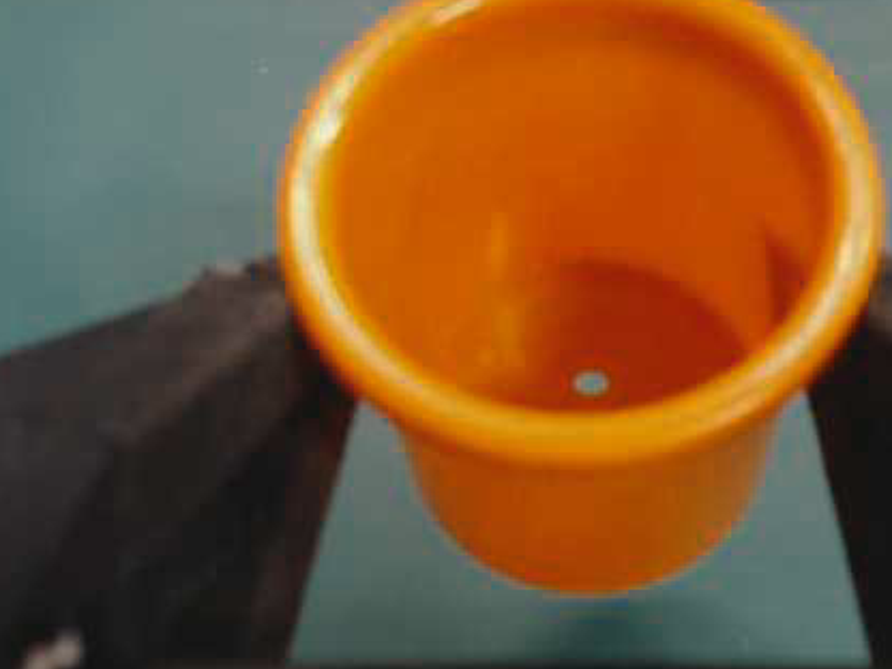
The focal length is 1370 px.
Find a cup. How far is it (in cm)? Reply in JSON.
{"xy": [582, 196], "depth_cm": 14.6}
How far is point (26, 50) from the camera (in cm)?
21.4
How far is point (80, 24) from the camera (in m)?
0.21
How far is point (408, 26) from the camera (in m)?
0.12
